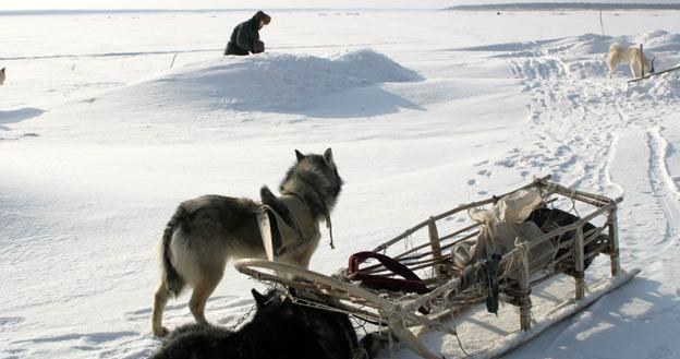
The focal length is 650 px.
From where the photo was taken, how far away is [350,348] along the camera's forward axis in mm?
3145

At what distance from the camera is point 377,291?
348 centimetres

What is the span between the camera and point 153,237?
5691 mm

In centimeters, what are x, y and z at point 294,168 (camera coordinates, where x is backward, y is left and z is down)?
(-446, 31, -7)

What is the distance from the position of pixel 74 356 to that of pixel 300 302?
4.66 feet

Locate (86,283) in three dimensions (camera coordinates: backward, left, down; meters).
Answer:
(-4.68, 1.83, 0.75)

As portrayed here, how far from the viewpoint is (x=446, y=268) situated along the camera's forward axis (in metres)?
4.16

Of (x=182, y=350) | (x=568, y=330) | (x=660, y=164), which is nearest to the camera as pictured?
(x=182, y=350)

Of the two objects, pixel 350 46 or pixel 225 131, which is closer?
pixel 225 131

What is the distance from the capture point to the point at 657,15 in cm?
5588

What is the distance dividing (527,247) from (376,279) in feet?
2.69

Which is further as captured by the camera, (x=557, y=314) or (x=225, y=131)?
(x=225, y=131)

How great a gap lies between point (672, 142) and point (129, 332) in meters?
6.98

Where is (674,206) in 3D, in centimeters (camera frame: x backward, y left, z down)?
(-566, -291, 24)

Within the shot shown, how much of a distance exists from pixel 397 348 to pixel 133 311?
5.78 ft

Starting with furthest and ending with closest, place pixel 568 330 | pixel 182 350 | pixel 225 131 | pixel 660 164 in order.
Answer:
pixel 225 131 → pixel 660 164 → pixel 568 330 → pixel 182 350

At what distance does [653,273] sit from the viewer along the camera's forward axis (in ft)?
14.1

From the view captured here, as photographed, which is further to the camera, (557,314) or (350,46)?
(350,46)

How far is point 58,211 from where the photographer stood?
19.9ft

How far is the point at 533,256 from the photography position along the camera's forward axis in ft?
12.4

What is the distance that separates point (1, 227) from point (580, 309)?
4.61m

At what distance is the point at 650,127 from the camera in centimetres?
949

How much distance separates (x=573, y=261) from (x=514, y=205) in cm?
47
